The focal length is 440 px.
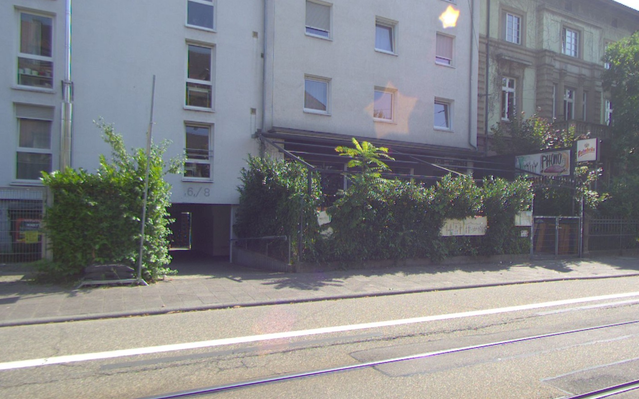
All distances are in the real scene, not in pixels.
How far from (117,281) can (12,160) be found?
778 centimetres

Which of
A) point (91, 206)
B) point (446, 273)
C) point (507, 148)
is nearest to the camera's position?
point (91, 206)

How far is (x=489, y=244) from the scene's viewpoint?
531 inches

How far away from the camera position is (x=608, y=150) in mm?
19401

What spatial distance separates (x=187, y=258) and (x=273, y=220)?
620 centimetres

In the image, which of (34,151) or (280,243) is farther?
(34,151)

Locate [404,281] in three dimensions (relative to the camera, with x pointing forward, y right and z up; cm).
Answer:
(993, 194, -180)

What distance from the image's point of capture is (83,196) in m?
9.04

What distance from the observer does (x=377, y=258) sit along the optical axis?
39.3ft

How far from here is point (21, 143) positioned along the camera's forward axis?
14026mm

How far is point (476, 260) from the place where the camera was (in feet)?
43.5

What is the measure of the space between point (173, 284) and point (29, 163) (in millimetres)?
7935

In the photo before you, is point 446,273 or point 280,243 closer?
point 446,273

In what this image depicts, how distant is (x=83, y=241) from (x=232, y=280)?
2.97 metres

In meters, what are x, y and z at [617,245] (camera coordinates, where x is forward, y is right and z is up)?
(16.54, 11.63, -1.74)

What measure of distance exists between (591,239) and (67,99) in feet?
67.2

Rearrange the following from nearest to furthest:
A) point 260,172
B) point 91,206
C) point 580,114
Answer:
point 91,206 → point 260,172 → point 580,114

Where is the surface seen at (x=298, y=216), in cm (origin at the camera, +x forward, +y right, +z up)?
(1112, -51, -40)

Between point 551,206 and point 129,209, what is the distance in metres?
15.7

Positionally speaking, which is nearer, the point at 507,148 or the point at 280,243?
the point at 280,243

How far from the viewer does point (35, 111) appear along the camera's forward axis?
45.9 ft

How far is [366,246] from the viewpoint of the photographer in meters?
11.6

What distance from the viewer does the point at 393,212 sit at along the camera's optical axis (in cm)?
1213
